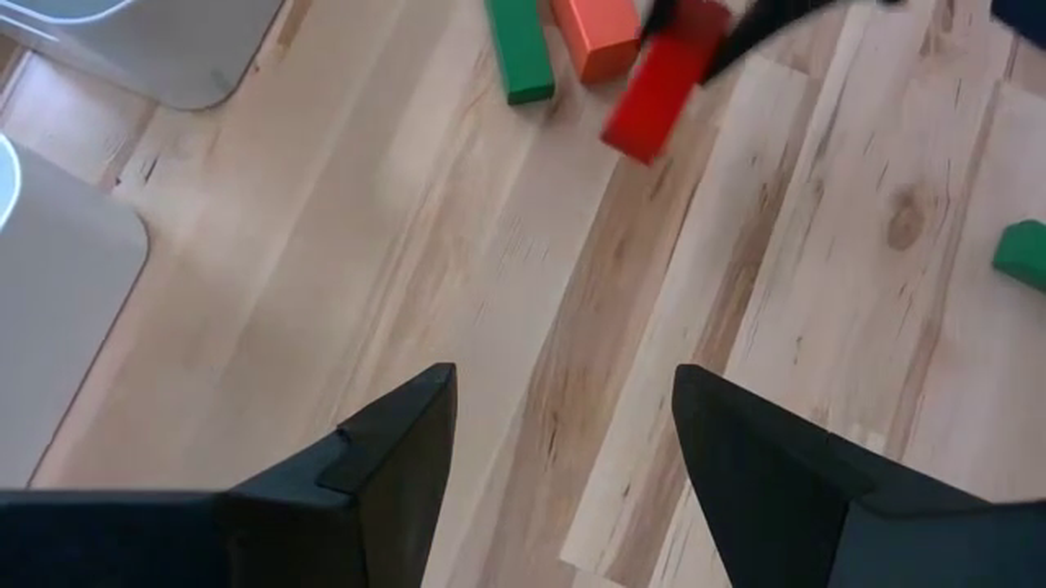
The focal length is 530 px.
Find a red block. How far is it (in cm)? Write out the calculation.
Position in the image: (674, 67)
Endpoints: (643, 63), (692, 89)
Size in pixels = sqrt((692 - 643)^2 + (89 - 63)^2) = 55 px
Physical size ≈ 2.1 cm
Depth = focal length * physical size / size in pixels = 530 * 2.1 / 55 = 20.2 cm
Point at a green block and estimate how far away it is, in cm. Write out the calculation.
Position in the image: (517, 33)
Endpoints: (497, 54), (545, 42)
Size in pixels = sqrt((545 - 497)^2 + (54 - 42)^2) = 49 px
Physical size ≈ 2.4 cm
Depth = focal length * physical size / size in pixels = 530 * 2.4 / 49 = 26.0 cm
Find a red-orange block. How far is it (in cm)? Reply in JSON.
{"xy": [612, 48], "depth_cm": 24.9}
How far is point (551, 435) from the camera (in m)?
0.24
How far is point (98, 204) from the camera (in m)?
0.22
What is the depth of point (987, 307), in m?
0.27
